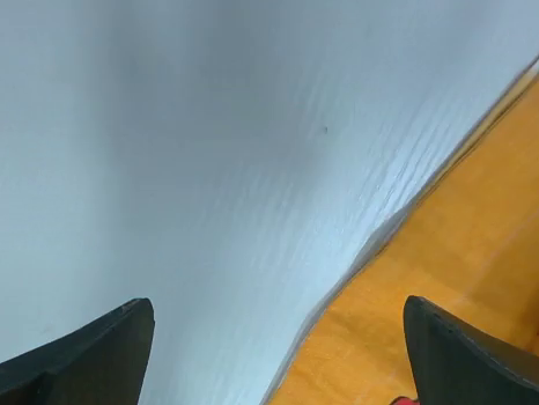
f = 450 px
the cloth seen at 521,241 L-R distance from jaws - right by 0.113 metres
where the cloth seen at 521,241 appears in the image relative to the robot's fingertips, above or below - above
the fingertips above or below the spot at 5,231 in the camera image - below
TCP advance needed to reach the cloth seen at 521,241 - 0.058 metres
